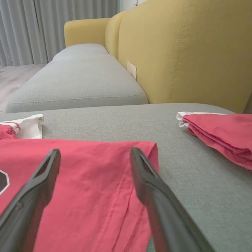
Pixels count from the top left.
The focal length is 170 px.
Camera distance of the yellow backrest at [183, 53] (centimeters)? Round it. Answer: Roughly 55 centimeters.
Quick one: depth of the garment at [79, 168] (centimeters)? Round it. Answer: Roughly 19 centimeters.
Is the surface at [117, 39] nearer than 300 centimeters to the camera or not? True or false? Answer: True.
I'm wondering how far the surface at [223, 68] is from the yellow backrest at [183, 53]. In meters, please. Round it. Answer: Roughly 0.13 meters.
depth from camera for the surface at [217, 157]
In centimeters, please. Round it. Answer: Roughly 27 centimeters.
